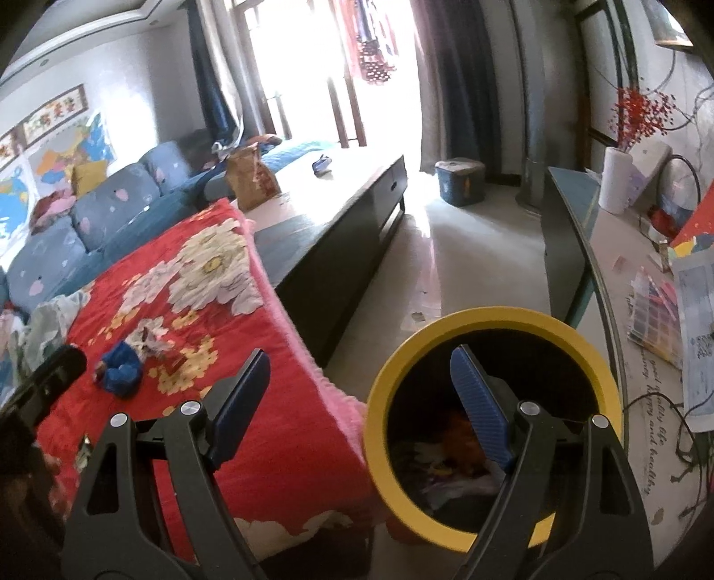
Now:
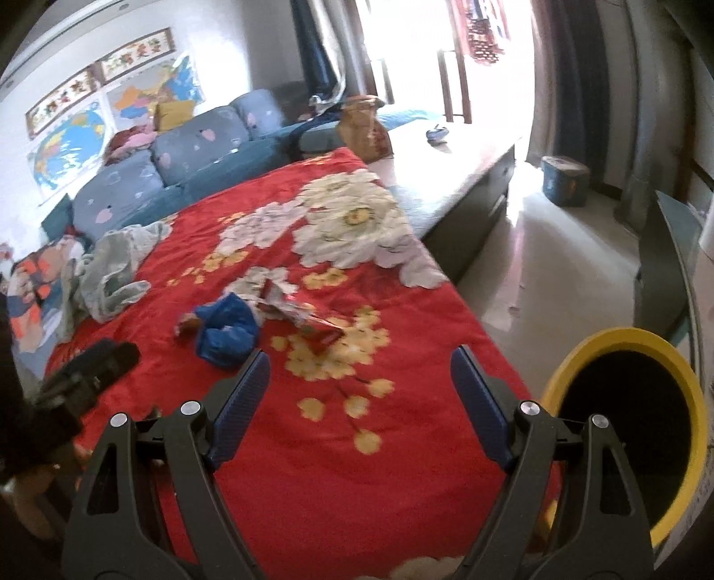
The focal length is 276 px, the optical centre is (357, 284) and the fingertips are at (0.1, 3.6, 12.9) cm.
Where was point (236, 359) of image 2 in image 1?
[128, 387]
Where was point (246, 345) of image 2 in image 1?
[132, 377]
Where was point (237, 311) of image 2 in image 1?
[127, 353]
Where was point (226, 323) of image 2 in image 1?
[120, 363]
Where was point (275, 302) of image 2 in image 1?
[148, 342]
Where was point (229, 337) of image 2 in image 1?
[120, 373]
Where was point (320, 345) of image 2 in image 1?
[171, 368]
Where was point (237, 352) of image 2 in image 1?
[127, 382]
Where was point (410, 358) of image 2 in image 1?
[227, 369]
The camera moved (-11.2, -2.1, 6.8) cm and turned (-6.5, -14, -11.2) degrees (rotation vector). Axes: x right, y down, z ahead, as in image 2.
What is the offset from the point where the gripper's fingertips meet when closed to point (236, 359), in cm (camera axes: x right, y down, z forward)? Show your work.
Same point in image 1: (128, 387)
Lens distortion: too large to triangulate
Estimated depth ≈ 21.4 cm
Right of the camera ≈ -10.3 cm
Down from the camera ≈ 6.5 cm
From the fingertips = (right, down, depth) - fingertips = (-10.3, 6.5, 21.4) - (0.1, 3.6, 12.9) = (-10.4, 2.9, 8.5) cm
Would closing now pinch that exact spot? no
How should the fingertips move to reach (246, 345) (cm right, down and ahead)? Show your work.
Same point in image 1: (132, 377)
Lens distortion: too large to triangulate
Estimated depth ≈ 22.0 cm
Right of the camera ≈ -9.5 cm
Down from the camera ≈ 5.3 cm
From the fingertips = (right, down, depth) - fingertips = (-9.5, 5.3, 22.0) - (0.1, 3.6, 12.9) = (-9.6, 1.7, 9.1) cm
Would closing now pinch that exact spot? no
